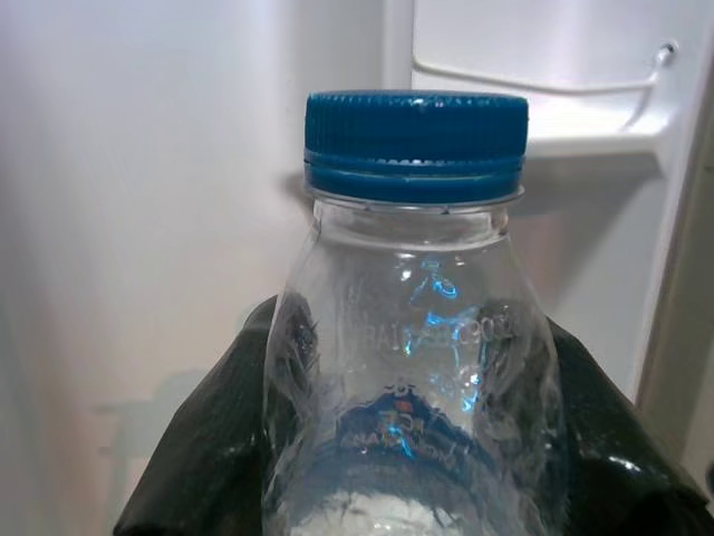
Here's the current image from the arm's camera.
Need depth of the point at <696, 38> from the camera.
Its depth is about 20.8 cm.
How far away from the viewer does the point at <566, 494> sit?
Depth: 6.3 cm.
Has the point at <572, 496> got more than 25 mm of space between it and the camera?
yes
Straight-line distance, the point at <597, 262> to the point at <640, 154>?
It comes to 6.9 cm.
